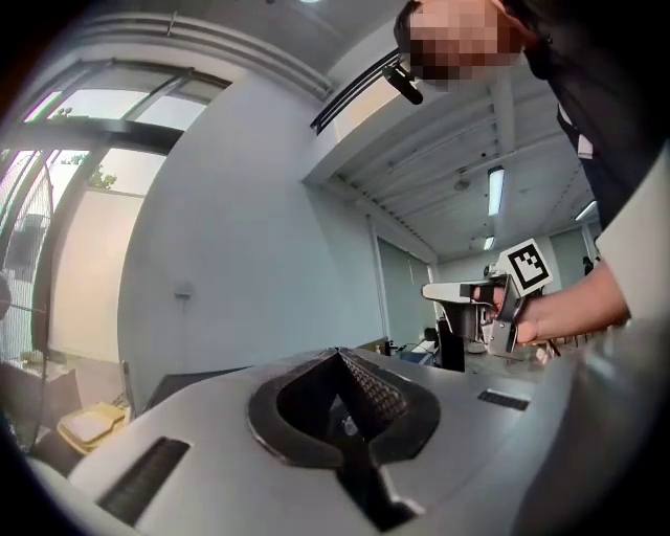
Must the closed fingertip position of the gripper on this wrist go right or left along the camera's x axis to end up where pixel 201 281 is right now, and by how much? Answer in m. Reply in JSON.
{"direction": "left", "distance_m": 0.802}

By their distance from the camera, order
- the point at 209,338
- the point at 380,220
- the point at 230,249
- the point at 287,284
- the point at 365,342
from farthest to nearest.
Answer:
the point at 380,220 > the point at 365,342 > the point at 287,284 > the point at 230,249 > the point at 209,338

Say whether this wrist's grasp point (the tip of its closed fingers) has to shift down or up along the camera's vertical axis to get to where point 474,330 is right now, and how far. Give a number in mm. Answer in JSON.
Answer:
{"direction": "down", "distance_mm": 49}

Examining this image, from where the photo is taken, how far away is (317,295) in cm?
135.0

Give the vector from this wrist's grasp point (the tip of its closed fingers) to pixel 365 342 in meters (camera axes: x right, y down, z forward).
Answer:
(0.325, 0.765, 1.530)

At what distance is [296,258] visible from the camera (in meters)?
1.290

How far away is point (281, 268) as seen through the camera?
1.171 metres

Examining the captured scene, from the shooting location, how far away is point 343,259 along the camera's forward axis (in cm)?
171.1

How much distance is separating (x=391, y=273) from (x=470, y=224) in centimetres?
238.1

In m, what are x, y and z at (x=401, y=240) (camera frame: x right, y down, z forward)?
(1.384, -0.609, 3.162)

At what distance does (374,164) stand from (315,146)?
714mm

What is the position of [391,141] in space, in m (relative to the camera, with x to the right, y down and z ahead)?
(0.582, -1.346, 1.354)

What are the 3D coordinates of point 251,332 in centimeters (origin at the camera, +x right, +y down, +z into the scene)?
(-54.1, 40.9, 90.9)

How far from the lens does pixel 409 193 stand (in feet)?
7.014

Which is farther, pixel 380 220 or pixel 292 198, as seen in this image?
pixel 380 220

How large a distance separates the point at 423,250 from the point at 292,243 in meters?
3.731

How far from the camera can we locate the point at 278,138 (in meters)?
1.435

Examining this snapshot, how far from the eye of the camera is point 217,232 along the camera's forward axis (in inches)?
34.96

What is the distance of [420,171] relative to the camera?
170.8 cm

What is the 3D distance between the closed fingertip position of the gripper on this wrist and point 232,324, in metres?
1.014

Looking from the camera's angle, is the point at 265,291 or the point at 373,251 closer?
the point at 265,291

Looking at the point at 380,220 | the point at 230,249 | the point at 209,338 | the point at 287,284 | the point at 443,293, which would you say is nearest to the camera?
the point at 443,293

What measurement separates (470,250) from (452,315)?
19.378 feet

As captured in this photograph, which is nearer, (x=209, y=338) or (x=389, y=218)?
(x=209, y=338)

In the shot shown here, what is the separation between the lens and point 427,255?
4249 millimetres

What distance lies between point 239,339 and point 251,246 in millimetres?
632

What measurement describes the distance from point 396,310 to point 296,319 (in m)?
1.966
